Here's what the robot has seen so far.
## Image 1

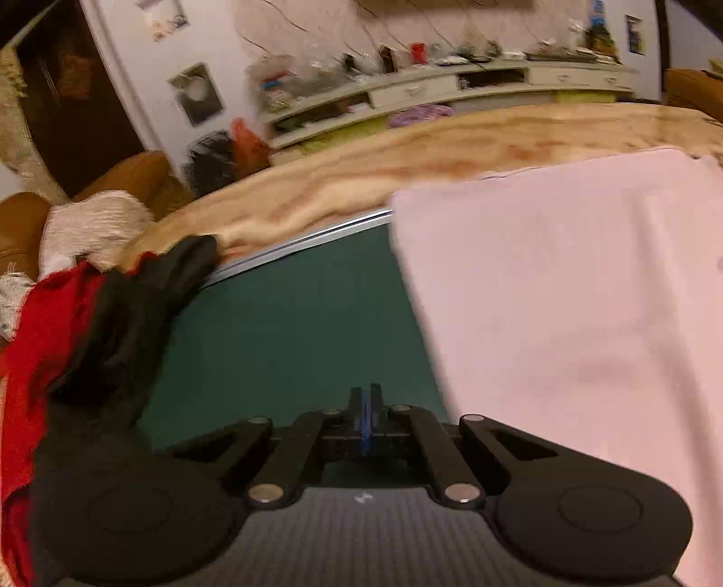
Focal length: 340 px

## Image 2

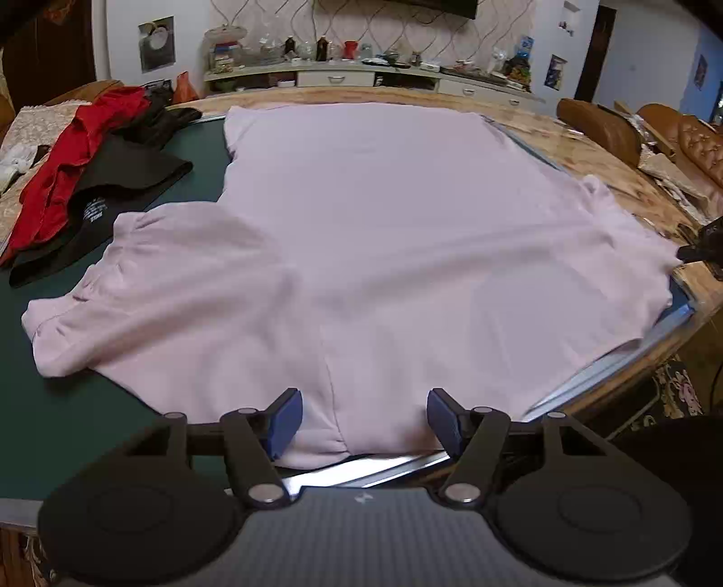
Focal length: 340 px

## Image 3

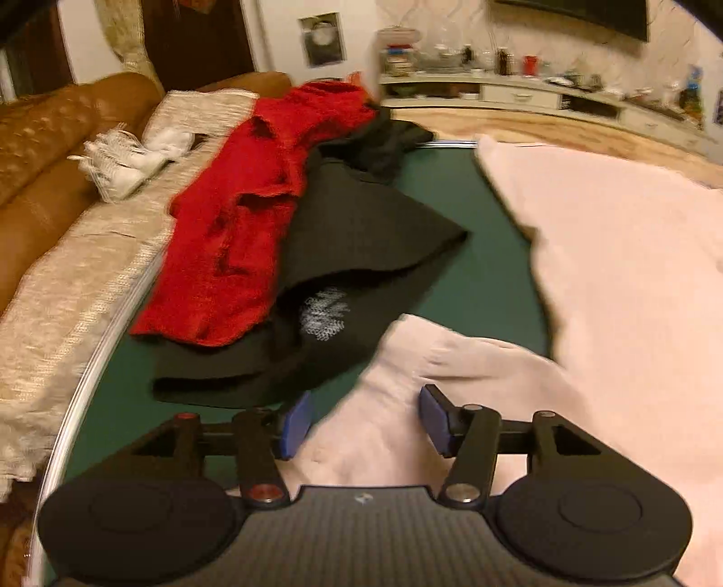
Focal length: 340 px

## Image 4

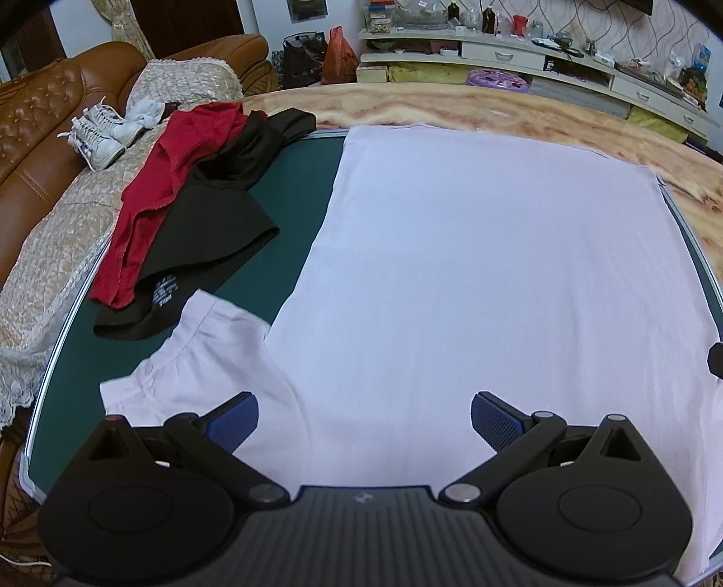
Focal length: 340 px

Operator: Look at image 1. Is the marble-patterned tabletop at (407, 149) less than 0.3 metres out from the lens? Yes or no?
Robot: No.
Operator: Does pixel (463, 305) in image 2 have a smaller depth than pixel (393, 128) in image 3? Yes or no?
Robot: Yes.
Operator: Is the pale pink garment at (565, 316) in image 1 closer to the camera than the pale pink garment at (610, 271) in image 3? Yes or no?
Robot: Yes.
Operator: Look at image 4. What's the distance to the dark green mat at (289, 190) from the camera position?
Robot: 0.393 metres.
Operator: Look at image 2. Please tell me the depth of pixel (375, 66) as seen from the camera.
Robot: 1.644 metres.
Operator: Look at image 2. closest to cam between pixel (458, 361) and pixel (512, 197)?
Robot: Pixel (458, 361).
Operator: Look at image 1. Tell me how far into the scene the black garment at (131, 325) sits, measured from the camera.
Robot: 0.212 metres.
